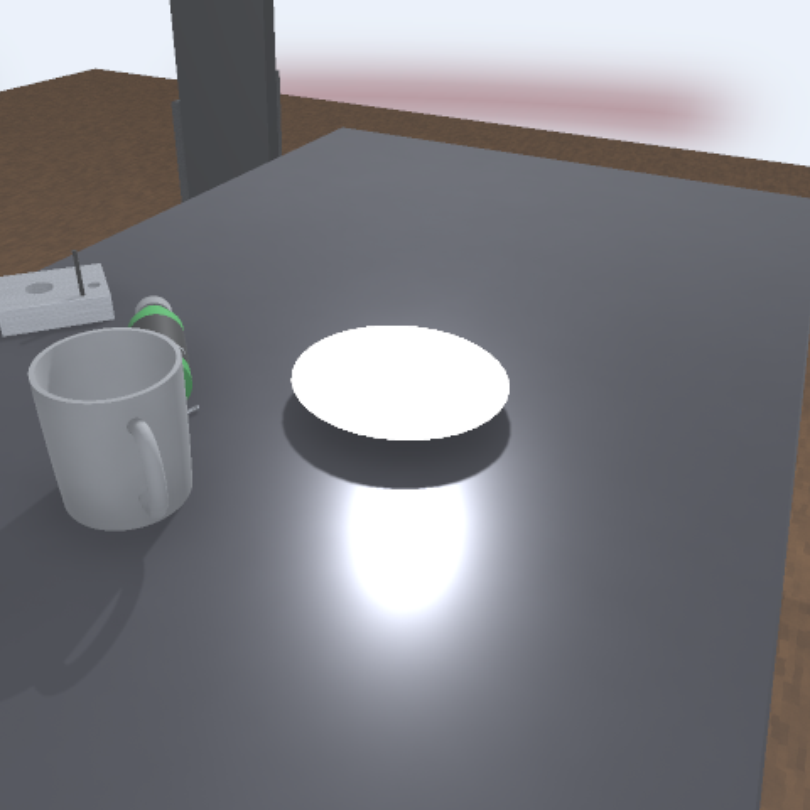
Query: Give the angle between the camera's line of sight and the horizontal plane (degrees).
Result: 34 degrees
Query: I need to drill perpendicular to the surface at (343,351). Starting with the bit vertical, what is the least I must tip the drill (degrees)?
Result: 33 degrees
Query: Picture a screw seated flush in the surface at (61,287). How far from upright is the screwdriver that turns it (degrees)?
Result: 2 degrees
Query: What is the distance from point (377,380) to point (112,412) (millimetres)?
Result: 243 mm
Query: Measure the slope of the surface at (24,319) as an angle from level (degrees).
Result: 90 degrees
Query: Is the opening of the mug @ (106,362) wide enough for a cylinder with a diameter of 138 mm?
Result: No
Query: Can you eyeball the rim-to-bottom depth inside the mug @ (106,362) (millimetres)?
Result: 90 mm
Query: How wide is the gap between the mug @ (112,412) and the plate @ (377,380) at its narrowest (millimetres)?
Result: 86 mm
